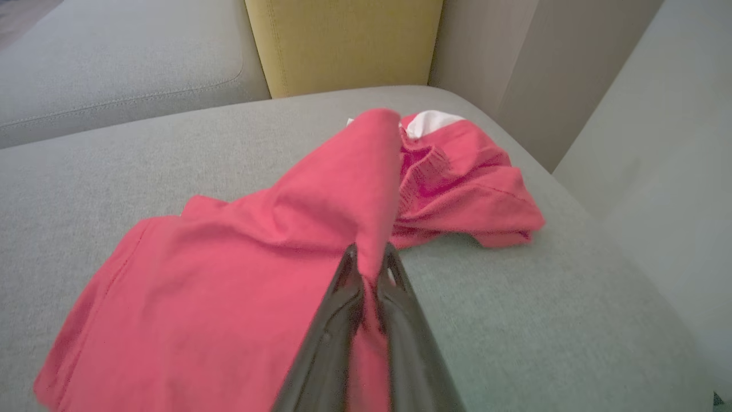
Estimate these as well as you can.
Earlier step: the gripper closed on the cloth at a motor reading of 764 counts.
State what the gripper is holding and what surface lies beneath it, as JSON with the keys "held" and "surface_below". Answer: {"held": "pinkish-red cloth", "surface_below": "grey upholstered seat"}
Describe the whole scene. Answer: A dark two-fingered gripper is pinching a pinkish-red piece of fabric that is spread and bunched over a grey upholstered seat. A yellow cushion stands at the back, with a grey cushion to its left and a pale wall on the right. A small patch of white shows at the far end of the crumpled fabric.
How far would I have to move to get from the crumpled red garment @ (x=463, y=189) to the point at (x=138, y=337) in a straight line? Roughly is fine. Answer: ~23cm.
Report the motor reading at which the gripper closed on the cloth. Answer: 764 counts
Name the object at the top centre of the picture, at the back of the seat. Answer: a yellow cushion
